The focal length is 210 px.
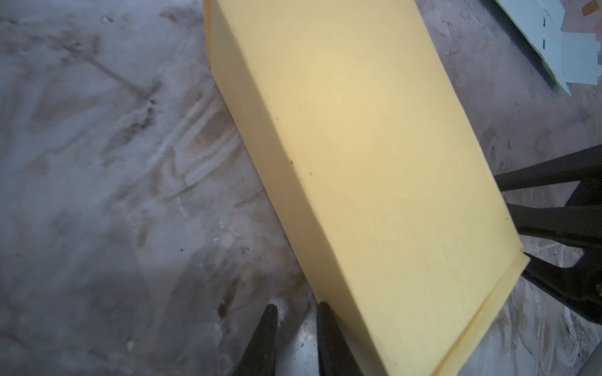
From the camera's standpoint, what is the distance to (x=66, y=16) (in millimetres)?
88

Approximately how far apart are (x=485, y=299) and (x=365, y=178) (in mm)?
82

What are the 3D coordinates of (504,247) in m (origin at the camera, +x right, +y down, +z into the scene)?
(0.113, 0.025, 0.115)

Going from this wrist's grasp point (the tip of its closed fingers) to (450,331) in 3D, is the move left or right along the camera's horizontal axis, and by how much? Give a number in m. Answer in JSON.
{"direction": "right", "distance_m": 0.063}

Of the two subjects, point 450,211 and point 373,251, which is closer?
point 373,251

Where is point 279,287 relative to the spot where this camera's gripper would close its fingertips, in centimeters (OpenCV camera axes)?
(-0.8, -1.0, 0.8)

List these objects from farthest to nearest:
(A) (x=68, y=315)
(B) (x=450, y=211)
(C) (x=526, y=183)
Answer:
(C) (x=526, y=183) > (B) (x=450, y=211) > (A) (x=68, y=315)

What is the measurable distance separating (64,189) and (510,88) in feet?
1.21

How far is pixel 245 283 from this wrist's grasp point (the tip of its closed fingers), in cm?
2.7

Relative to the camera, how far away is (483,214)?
11.4cm

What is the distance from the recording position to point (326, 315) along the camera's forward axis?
0.09 metres

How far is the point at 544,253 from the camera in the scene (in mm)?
202

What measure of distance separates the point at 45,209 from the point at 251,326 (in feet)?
0.29

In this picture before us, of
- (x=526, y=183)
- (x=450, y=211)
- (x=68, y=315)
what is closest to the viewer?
(x=68, y=315)

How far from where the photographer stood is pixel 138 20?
0.10 m

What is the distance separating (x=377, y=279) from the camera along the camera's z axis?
7.7 centimetres

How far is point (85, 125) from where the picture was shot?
85 mm

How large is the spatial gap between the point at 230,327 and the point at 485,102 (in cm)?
27.7

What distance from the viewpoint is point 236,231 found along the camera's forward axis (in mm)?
99

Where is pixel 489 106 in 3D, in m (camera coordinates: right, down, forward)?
(0.188, -0.083, 0.206)

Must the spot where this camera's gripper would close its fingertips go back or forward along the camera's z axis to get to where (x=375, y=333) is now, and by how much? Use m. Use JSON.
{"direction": "back", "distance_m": 0.022}

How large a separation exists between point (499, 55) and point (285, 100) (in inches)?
11.60

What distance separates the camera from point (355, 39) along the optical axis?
9.6cm

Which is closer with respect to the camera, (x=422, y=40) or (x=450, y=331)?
(x=450, y=331)

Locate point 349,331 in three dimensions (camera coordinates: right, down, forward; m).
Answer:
(0.020, 0.049, 0.083)

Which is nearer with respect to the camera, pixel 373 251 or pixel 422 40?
pixel 373 251

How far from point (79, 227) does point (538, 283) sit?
0.771 feet
